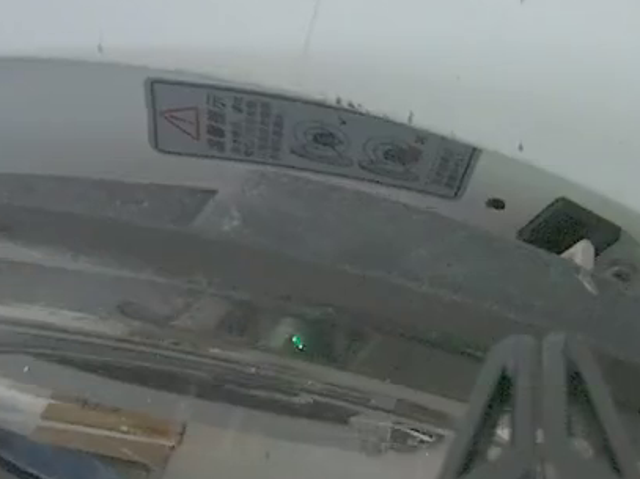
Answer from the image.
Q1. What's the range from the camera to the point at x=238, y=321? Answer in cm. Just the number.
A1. 14.1

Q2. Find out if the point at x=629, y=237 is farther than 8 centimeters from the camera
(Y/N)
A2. Y

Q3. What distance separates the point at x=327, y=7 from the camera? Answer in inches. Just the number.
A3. 5.6

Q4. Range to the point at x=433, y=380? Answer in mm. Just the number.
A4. 140

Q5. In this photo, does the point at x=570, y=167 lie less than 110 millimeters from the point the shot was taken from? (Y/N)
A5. N

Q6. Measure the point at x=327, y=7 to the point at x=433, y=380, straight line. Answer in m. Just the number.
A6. 0.068

